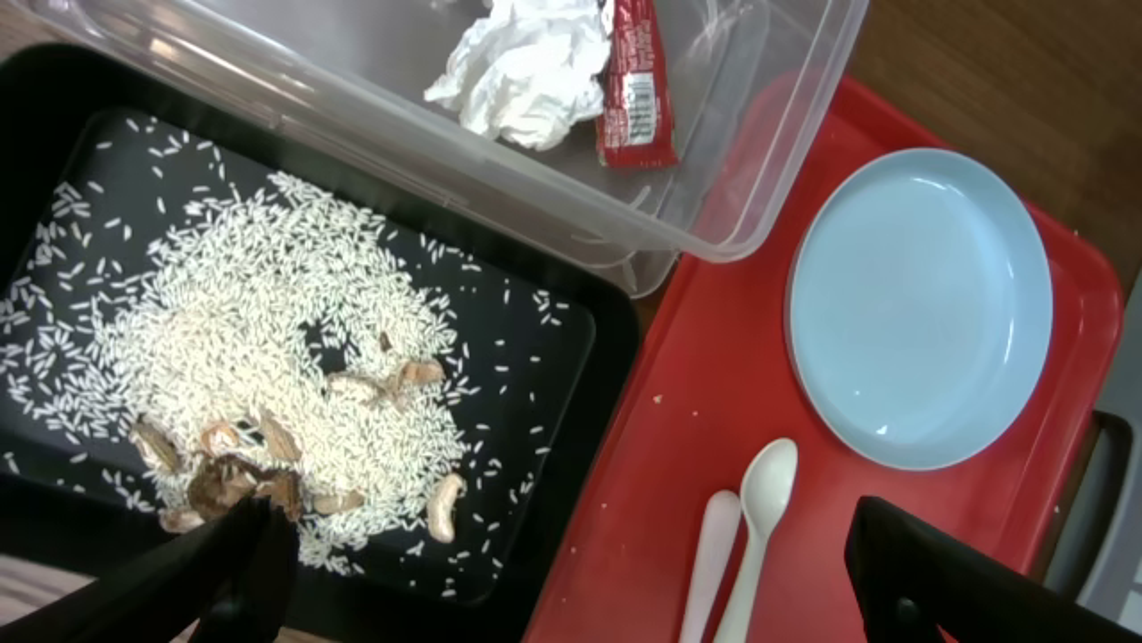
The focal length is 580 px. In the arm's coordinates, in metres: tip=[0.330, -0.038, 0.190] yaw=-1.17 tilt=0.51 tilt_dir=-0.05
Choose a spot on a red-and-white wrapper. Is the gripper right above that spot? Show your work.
Red-and-white wrapper: pixel (636, 122)
Going straight down, the gripper lands at: (473, 391)
Error right in the picture ≈ 0.074 m
Error up in the picture ≈ 0.131 m
Picture right, in the arm's axes = (cos(yaw), sin(yaw)) = (cos(-1.17), sin(-1.17)) = (0.390, -0.921)
Picture up, in the arm's axes = (-sin(yaw), cos(yaw)) = (0.921, 0.390)
Move = error right · picture right + error up · picture up = 0.074 · (0.390, -0.921) + 0.131 · (0.921, 0.390) = (0.150, -0.017) m
Target = tip + move = (0.330, -0.038) + (0.150, -0.017) = (0.480, -0.055) m
Distance to move = √(0.150² + (-0.017)²) = 0.151 m
Lined up (within 0.02 m)? 0.151 ≥ 0.02, so no
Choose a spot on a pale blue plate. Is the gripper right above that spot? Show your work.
Pale blue plate: pixel (921, 274)
Going straight down, the gripper lands at: (473, 391)
Error right in the picture ≈ 0.270 m
Error up in the picture ≈ 0.067 m
Picture right, in the arm's axes = (cos(yaw), sin(yaw)) = (cos(-1.17), sin(-1.17)) = (0.390, -0.921)
Picture up, in the arm's axes = (-sin(yaw), cos(yaw)) = (0.921, 0.390)
Move = error right · picture right + error up · picture up = 0.270 · (0.390, -0.921) + 0.067 · (0.921, 0.390) = (0.167, -0.223) m
Target = tip + move = (0.330, -0.038) + (0.167, -0.223) = (0.497, -0.261) m
Distance to move = √(0.167² + (-0.223)²) = 0.279 m
Lined up (within 0.02 m)? 0.279 ≥ 0.02, so no
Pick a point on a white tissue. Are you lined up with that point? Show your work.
White tissue: pixel (518, 83)
Going straight down, the gripper lands at: (473, 391)
Error right in the picture ≈ 0.016 m
Error up in the picture ≈ 0.142 m
Picture right, in the arm's axes = (cos(yaw), sin(yaw)) = (cos(-1.17), sin(-1.17)) = (0.390, -0.921)
Picture up, in the arm's axes = (-sin(yaw), cos(yaw)) = (0.921, 0.390)
Move = error right · picture right + error up · picture up = 0.016 · (0.390, -0.921) + 0.142 · (0.921, 0.390) = (0.137, 0.041) m
Target = tip + move = (0.330, -0.038) + (0.137, 0.041) = (0.467, 0.003) m
Distance to move = √(0.137² + 0.041²) = 0.143 m
Lined up (within 0.02 m)? 0.143 ≥ 0.02, so no
